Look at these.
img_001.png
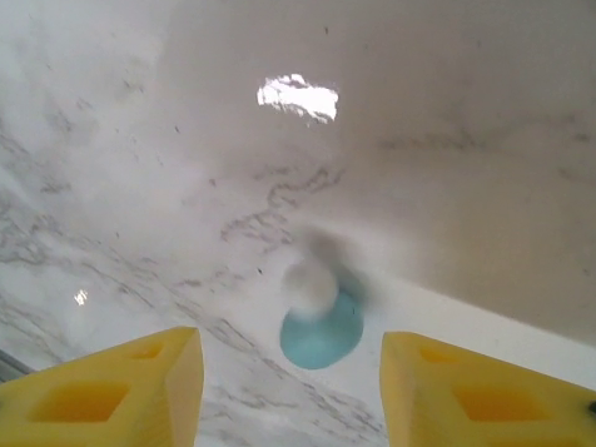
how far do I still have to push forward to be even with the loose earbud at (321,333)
1.5 cm
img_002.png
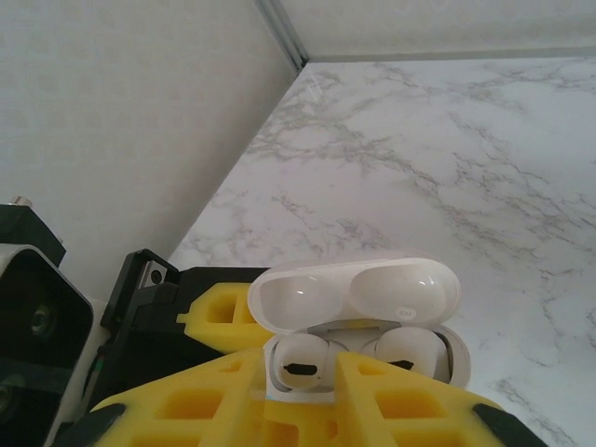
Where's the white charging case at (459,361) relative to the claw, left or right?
right
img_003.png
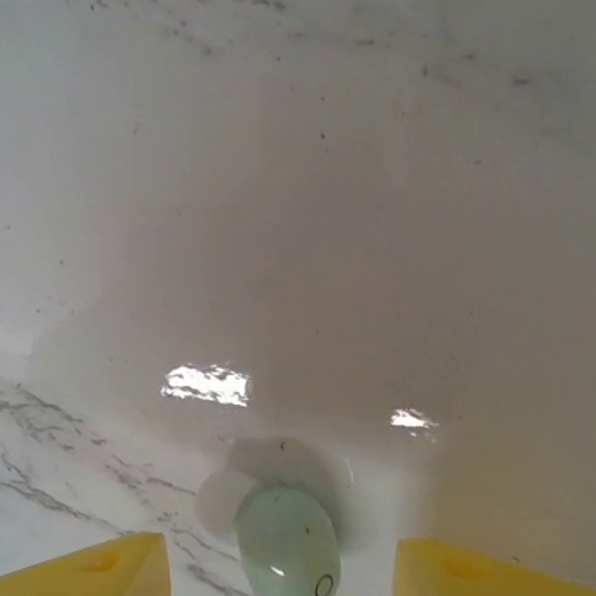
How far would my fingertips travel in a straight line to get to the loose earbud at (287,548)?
0.2 cm
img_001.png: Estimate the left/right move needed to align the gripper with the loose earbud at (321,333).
0.7 cm to the right
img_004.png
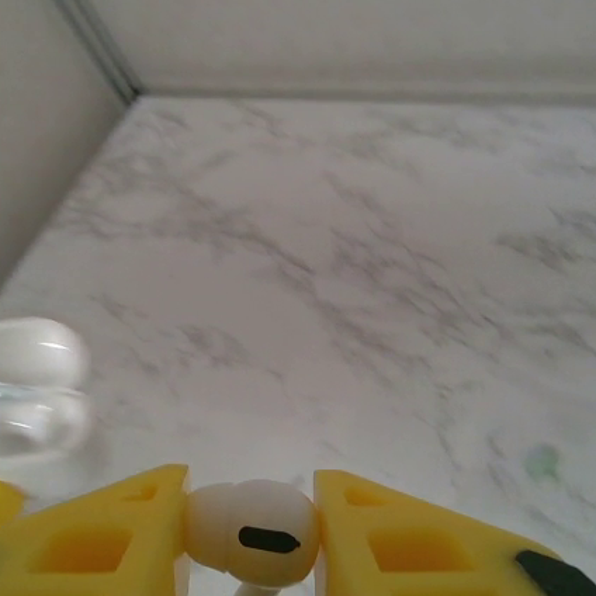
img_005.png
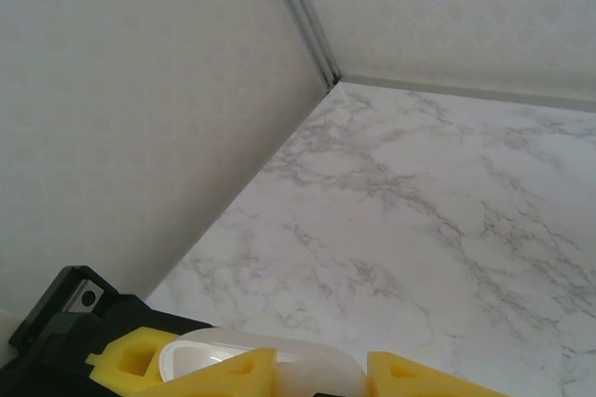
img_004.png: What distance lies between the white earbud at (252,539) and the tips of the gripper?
1.3 cm
